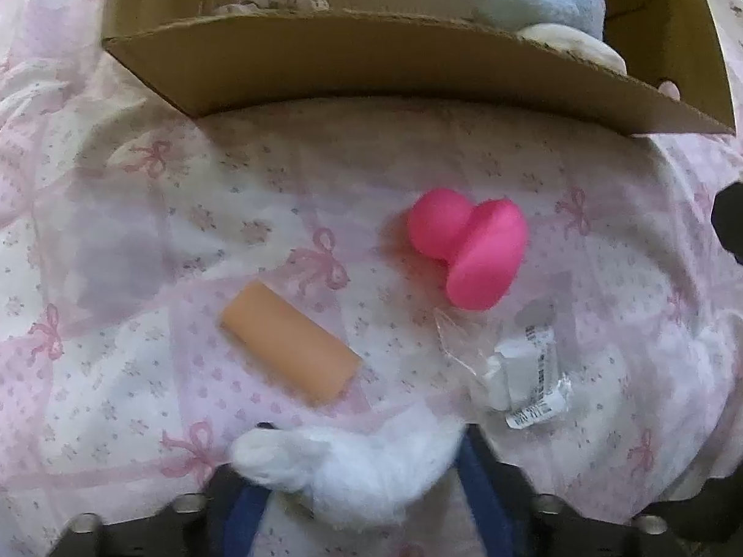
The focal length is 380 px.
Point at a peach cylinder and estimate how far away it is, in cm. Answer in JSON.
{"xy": [290, 351], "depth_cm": 12.6}
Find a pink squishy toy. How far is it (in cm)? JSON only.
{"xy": [470, 248], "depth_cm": 11.5}
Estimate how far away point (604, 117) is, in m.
0.15
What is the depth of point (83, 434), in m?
0.11
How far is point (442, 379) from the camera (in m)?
0.14
